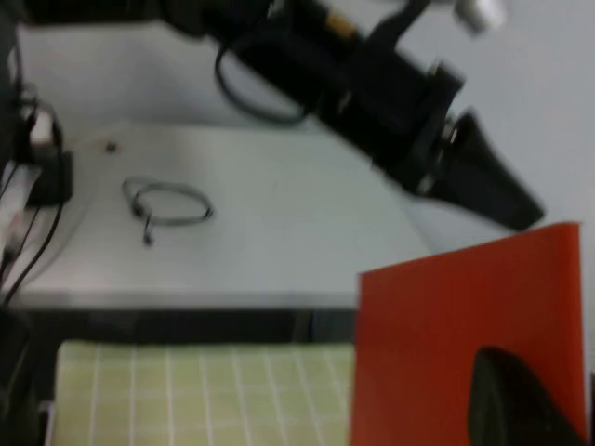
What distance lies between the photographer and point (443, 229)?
3.124 ft

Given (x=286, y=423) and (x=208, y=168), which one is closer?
(x=286, y=423)

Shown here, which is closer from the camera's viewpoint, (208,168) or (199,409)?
(199,409)

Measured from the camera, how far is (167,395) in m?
0.61

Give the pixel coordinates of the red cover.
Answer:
(437, 343)

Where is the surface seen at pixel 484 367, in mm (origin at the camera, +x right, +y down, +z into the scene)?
(37, 26, 106)

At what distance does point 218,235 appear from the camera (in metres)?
0.83

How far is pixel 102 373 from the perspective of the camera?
0.62m

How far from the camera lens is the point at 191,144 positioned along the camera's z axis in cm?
104.4

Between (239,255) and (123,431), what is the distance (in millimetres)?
308

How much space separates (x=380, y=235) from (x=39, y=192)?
51.9cm

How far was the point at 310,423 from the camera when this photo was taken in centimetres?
61.1

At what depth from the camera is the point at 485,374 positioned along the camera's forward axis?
0.10 meters

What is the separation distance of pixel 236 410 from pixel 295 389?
0.244ft

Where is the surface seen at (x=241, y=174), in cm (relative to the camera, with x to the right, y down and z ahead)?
(-8.6, -9.7, 98.9)

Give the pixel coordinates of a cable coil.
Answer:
(168, 203)

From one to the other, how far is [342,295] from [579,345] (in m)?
0.69

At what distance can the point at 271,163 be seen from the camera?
103.9 centimetres
